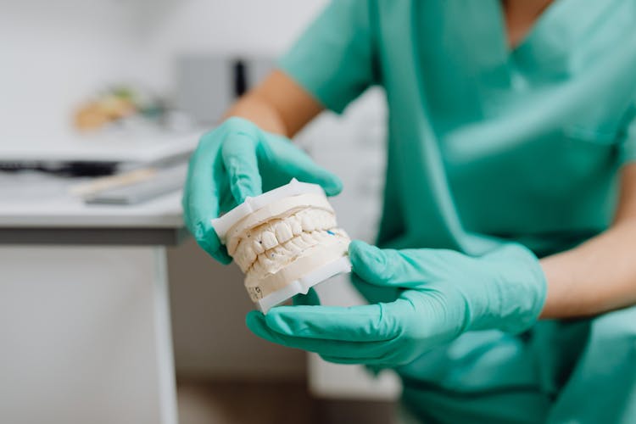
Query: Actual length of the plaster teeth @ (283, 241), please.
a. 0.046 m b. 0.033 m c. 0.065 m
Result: c
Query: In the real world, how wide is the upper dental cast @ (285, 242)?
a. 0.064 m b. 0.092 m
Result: a
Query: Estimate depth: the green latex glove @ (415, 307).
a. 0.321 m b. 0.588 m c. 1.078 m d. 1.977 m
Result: b
